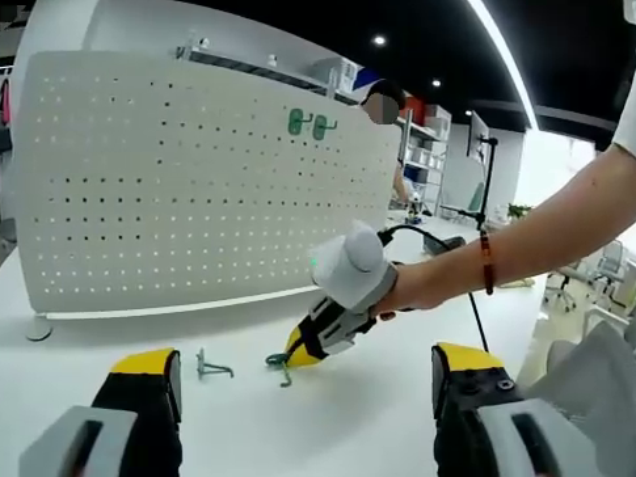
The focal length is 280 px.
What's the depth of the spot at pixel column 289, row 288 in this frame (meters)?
Its depth is about 0.528 meters.
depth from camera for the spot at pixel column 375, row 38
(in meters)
I'd estimate 2.949 meters.
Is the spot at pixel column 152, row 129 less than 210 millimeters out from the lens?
no
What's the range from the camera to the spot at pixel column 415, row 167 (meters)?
4.252 meters or so.
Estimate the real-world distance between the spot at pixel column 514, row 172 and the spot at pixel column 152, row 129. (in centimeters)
It's about 601.9 centimeters.
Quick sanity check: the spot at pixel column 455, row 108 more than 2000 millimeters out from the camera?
yes
